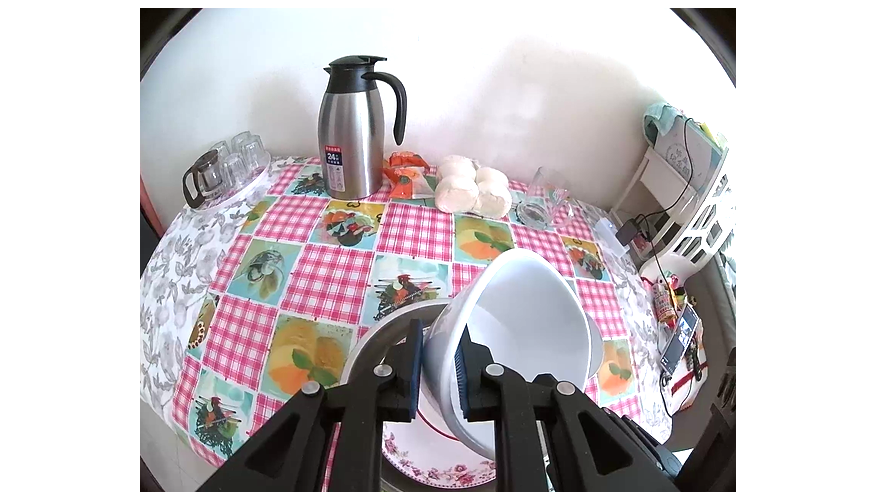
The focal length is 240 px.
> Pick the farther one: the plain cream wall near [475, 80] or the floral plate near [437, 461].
The plain cream wall.
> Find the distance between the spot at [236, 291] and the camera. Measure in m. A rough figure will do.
0.26 m.
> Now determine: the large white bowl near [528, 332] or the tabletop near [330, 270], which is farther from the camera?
The tabletop.
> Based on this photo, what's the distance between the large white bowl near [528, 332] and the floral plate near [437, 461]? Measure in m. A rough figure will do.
0.16 m.
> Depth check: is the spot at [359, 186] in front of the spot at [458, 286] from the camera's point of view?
No.
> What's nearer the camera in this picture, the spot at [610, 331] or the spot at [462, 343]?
The spot at [462, 343].
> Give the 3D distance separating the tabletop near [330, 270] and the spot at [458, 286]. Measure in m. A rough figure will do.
0.19 m.
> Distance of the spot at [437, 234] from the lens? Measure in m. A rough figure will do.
0.40 m.
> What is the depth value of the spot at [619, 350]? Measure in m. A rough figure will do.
0.31 m.
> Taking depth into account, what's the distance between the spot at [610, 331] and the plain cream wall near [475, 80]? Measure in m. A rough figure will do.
0.59 m.
